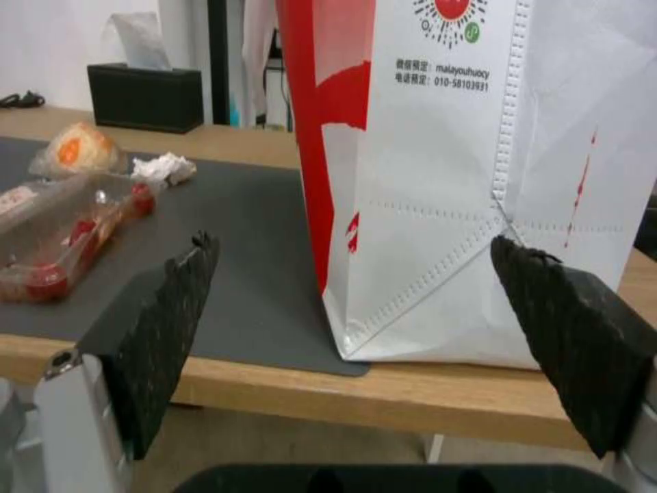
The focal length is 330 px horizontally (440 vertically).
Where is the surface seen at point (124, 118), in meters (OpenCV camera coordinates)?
(-0.459, -0.215, 0.741)

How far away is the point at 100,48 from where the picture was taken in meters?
0.832

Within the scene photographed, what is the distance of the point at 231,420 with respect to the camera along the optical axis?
118.2 cm

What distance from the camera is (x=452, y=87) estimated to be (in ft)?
0.685

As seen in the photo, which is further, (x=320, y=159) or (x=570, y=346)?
(x=320, y=159)

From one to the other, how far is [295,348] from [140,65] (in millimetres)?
714

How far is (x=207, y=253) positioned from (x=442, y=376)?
21.9cm

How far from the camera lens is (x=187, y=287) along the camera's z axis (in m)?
0.107

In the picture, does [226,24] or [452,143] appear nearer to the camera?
[452,143]

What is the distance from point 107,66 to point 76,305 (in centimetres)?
61.0

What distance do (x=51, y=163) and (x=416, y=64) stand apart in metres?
0.511

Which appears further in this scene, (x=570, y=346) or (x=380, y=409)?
(x=380, y=409)

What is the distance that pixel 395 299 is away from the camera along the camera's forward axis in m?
0.242

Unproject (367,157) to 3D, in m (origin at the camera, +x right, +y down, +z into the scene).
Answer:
(0.025, -0.045, 0.224)

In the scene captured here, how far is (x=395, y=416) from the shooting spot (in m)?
0.252

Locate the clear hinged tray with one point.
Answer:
(61, 220)

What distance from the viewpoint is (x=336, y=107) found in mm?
231

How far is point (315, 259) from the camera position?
0.943ft
